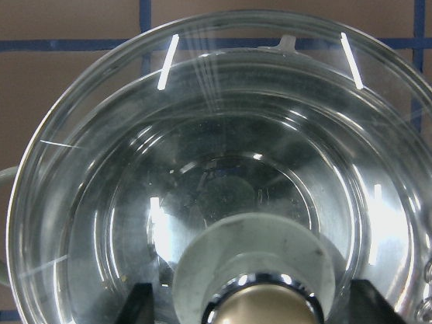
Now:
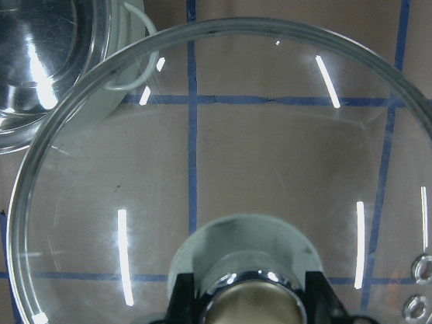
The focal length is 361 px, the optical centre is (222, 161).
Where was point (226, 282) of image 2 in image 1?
moved
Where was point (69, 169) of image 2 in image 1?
out of view
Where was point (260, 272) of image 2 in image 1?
moved
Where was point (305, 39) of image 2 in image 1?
moved
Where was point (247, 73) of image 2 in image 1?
out of view
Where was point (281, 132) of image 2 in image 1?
out of view
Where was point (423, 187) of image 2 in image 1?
out of view
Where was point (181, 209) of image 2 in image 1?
out of view
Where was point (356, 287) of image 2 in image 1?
out of view
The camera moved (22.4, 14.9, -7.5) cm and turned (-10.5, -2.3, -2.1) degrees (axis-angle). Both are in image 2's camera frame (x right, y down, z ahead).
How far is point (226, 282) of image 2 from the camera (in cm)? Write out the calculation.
In image 1: it moved, so can't triangulate
Depth ≈ 13.3 cm
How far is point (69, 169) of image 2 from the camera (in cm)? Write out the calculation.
In image 1: out of view, so can't triangulate
Depth ≈ 44.6 cm
